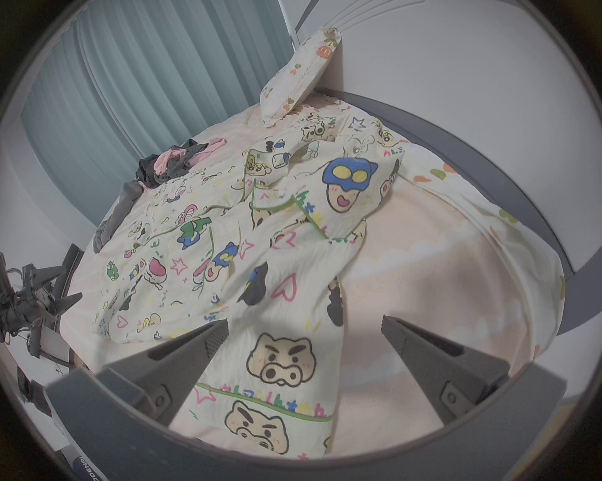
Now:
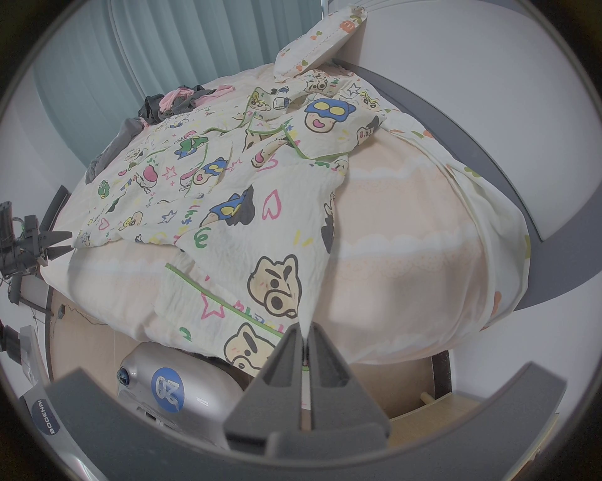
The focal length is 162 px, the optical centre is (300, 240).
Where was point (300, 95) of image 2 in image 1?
[300, 146]
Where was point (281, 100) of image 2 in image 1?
[280, 157]
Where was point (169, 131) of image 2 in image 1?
[168, 206]
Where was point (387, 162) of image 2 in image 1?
[423, 233]
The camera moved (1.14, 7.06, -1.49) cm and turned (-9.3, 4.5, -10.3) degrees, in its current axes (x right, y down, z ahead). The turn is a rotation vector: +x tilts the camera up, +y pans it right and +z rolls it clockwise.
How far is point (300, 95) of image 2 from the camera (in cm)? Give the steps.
Match in image 1: (300, 146)
Lens distortion: too large to triangulate
Estimated depth ~ 22.7 cm
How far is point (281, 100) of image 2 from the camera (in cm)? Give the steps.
Match in image 1: (280, 157)
Lens distortion: too large to triangulate
Estimated depth ~ 23.2 cm
